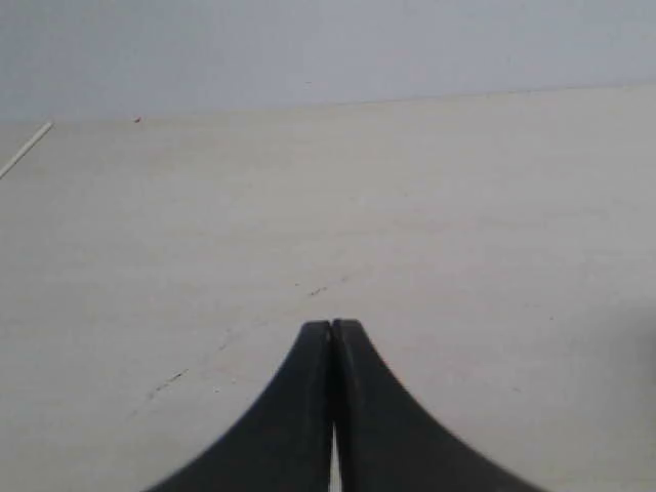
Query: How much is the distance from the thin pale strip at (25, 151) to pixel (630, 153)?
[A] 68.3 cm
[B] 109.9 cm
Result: [A] 68.3 cm
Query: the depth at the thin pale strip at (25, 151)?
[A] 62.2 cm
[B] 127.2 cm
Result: [A] 62.2 cm
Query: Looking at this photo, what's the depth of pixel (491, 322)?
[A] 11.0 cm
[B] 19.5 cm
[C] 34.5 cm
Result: [C] 34.5 cm
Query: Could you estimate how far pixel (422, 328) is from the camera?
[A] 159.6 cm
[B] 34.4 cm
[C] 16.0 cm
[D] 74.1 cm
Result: [B] 34.4 cm
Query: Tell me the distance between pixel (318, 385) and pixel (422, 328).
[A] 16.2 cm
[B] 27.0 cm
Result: [B] 27.0 cm
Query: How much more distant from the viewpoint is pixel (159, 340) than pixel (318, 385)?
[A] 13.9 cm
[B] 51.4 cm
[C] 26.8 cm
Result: [C] 26.8 cm
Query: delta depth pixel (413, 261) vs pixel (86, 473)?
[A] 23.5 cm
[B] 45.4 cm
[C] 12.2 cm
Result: [C] 12.2 cm
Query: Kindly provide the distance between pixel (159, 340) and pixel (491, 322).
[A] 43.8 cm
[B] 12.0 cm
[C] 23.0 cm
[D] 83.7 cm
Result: [C] 23.0 cm
